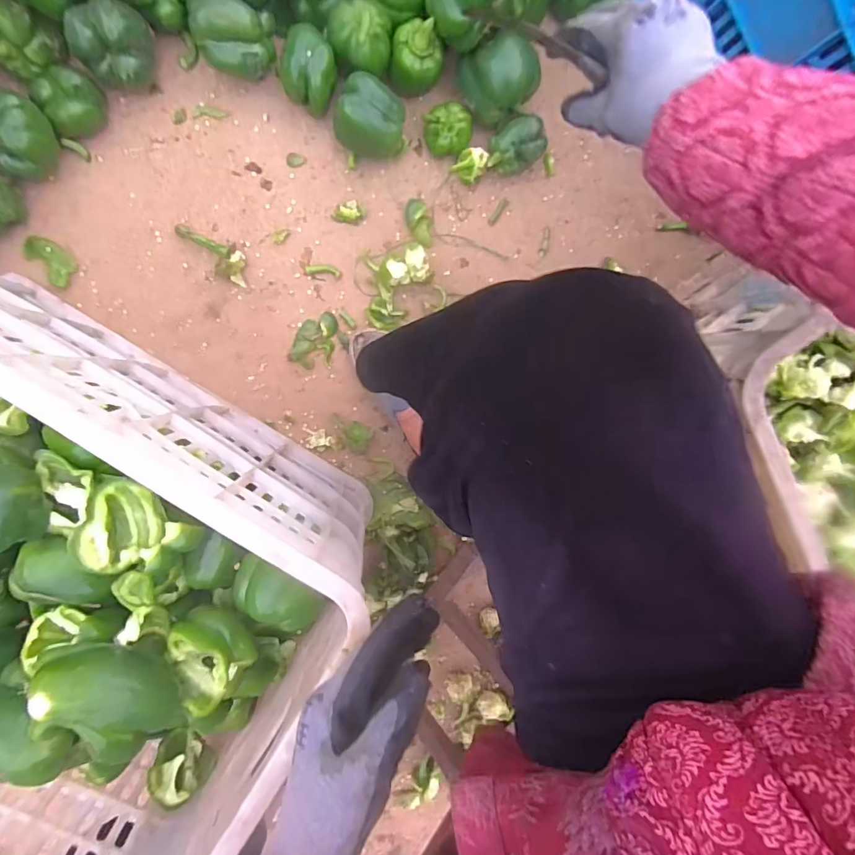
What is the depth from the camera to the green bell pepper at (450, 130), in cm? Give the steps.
Edges: (447, 101), (447, 157)
Physical size parallel to the image plane ≈ 6.8 cm
Size in pixels = 157 - 101 = 56 px
Focal length ≈ 470 px
Depth = focal length × physical size / size in pixels = 470 × 6.8 / 56 = 57.1 cm
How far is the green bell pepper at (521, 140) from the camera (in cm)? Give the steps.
Edges: (518, 113), (518, 173)
Physical size parallel to the image plane ≈ 7.4 cm
Size in pixels = 173 - 113 = 60 px
Depth = focal length × physical size / size in pixels = 470 × 7.4 / 60 = 58.0 cm
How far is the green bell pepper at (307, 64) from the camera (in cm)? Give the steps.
Edges: (311, 23), (311, 115)
Physical size parallel to the image plane ≈ 10.3 cm
Size in pixels = 115 - 23 = 92 px
Depth = focal length × physical size / size in pixels = 470 × 10.3 / 92 = 52.6 cm
